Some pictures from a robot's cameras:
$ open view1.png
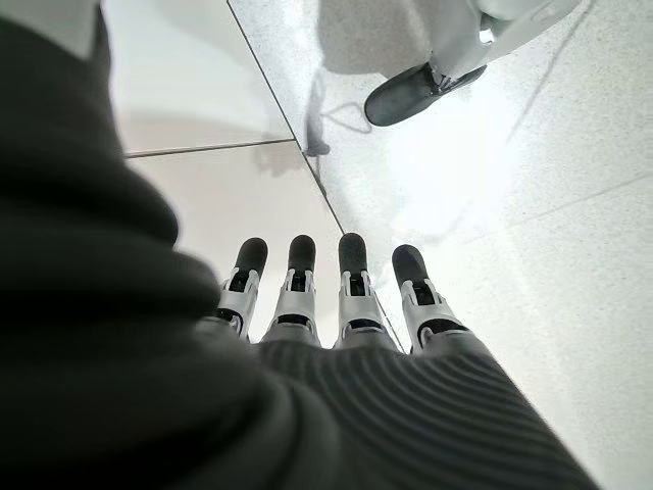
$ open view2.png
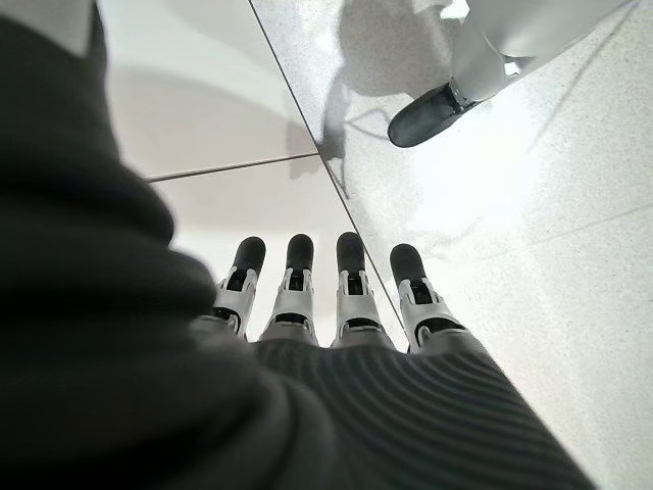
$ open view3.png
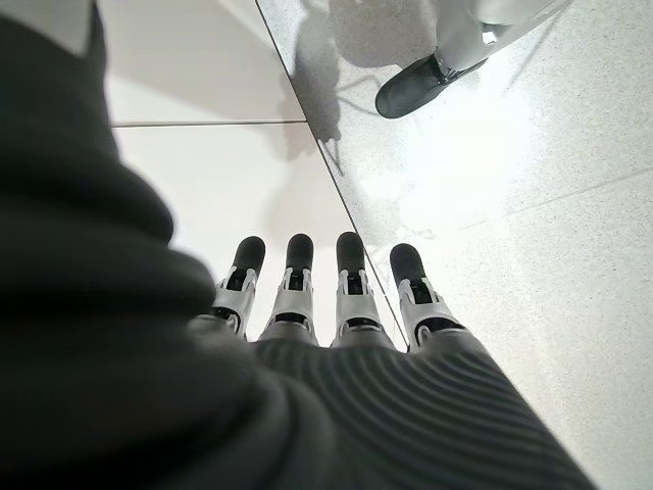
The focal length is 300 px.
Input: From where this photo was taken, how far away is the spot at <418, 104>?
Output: approx. 499 mm
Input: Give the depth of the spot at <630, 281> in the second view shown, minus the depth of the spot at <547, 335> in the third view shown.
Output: -107 mm
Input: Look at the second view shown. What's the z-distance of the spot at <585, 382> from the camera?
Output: approx. 535 mm
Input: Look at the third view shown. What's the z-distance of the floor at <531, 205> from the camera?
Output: approx. 523 mm
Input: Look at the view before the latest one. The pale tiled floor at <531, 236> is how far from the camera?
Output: approx. 505 mm
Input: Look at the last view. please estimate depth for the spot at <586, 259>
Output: approx. 524 mm
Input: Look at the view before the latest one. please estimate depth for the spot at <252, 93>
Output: approx. 369 mm
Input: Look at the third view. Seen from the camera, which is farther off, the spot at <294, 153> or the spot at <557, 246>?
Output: the spot at <557, 246>
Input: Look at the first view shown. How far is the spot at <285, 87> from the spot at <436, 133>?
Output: approx. 267 mm
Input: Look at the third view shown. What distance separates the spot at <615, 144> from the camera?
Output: approx. 458 mm
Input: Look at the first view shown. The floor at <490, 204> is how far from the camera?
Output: approx. 510 mm
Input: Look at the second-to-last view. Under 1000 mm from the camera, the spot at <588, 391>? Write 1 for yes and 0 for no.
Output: 1
